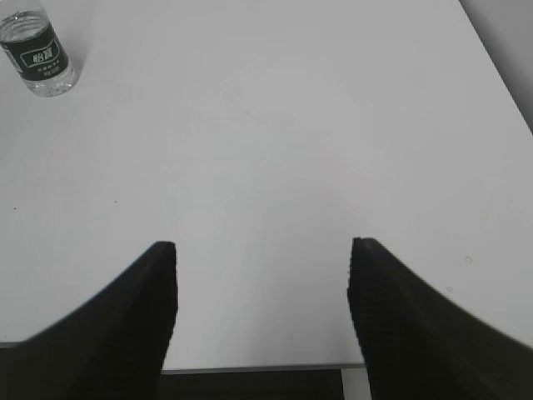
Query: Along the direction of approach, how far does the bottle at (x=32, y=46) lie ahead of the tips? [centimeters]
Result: 35.2 cm ahead.
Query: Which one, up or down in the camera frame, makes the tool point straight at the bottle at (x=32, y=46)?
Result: That's a move up.
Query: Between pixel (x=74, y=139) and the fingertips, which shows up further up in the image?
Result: Pixel (x=74, y=139) is further up in the image.
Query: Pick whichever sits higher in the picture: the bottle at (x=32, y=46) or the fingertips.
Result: The bottle at (x=32, y=46) is higher in the picture.
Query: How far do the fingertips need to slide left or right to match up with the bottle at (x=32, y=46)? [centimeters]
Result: Something like 23.3 cm left.
